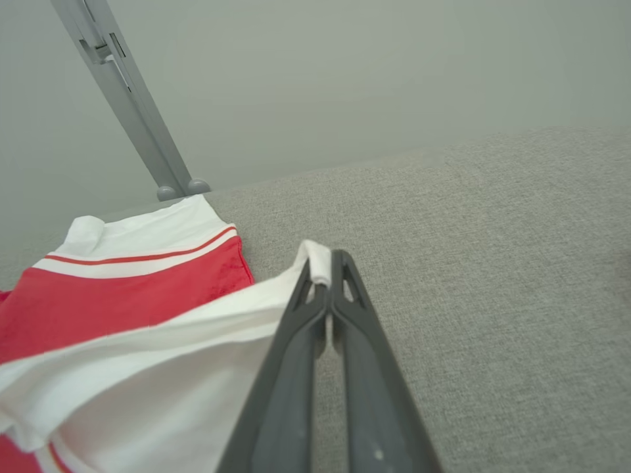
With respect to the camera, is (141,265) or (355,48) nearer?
(141,265)

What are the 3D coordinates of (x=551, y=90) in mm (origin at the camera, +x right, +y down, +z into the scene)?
(425, -263, 569)

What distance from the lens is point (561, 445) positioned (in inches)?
4.77

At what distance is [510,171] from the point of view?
266 mm

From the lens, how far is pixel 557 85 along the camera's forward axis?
1.848ft

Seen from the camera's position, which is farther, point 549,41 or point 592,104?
point 592,104

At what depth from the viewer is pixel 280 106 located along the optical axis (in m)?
0.561

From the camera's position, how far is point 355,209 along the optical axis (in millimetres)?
258

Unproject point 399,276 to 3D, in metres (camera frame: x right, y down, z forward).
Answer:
(0.050, 0.024, 0.195)

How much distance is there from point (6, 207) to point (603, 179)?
3.127 ft

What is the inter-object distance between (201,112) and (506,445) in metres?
0.593

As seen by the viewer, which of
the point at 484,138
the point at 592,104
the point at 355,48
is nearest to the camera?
the point at 484,138

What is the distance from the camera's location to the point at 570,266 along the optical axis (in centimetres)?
18.2

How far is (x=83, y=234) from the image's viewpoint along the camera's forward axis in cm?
27.3

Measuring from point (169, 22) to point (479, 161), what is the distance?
18.66 inches

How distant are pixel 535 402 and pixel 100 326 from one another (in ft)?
0.757

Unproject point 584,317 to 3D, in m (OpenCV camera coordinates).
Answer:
(0.134, 0.040, 0.158)

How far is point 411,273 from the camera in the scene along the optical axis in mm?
195

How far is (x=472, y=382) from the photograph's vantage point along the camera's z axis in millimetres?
144

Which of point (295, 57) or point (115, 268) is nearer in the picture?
point (115, 268)

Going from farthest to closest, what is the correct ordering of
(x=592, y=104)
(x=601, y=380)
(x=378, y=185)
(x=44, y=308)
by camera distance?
(x=592, y=104) → (x=378, y=185) → (x=44, y=308) → (x=601, y=380)

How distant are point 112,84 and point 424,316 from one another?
59.5cm

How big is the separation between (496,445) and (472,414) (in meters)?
0.013
